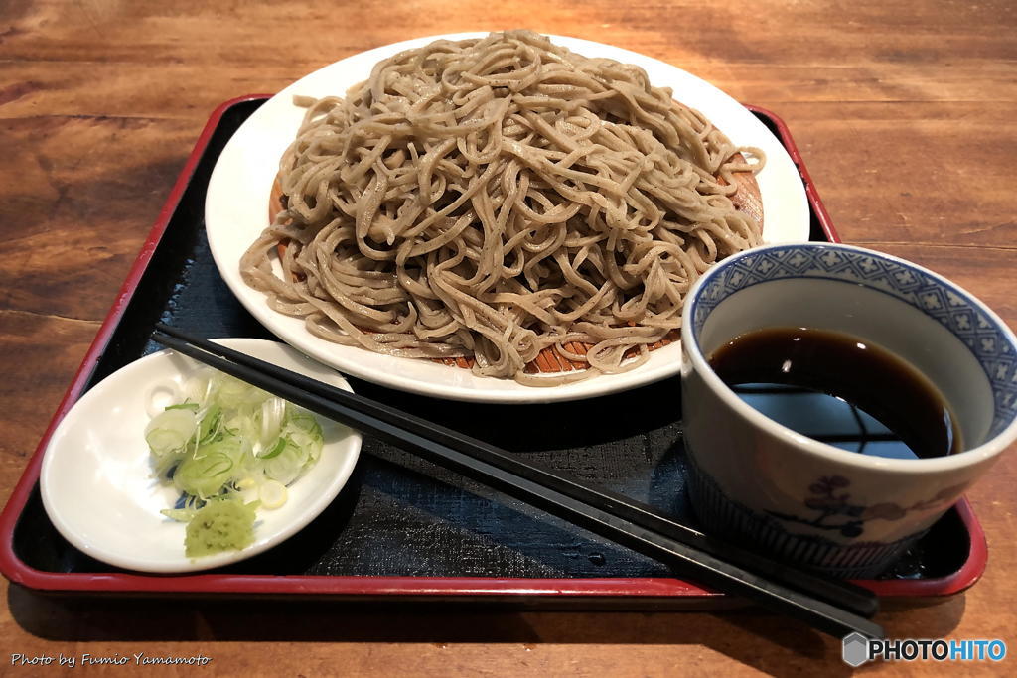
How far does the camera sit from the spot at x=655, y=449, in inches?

10

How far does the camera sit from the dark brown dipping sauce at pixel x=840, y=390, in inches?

9

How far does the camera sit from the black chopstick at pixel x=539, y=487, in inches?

9

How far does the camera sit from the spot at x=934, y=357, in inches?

9

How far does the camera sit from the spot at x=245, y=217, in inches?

13

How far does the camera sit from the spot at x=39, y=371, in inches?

12

